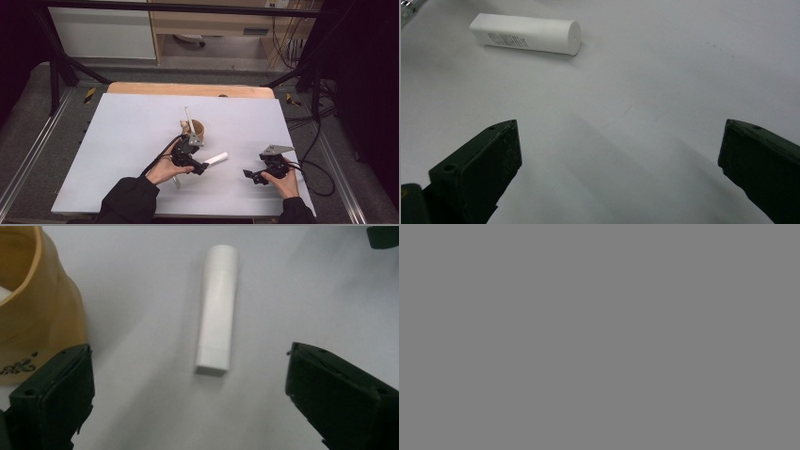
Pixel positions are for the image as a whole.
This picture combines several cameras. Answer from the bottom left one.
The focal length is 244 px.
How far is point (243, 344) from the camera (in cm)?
16.6
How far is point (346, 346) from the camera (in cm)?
16.5
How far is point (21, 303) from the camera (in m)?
0.094
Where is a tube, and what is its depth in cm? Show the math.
Location: (217, 308)
Edge pixels: (202, 308), (233, 311)
Size in the image = sqrt((233 - 202)^2 + (311 - 308)^2) = 31 px
Actual size ≈ 2.0 cm
Depth = focal length * actual size / size in the image = 244 * 2.0 / 31 = 15.7 cm
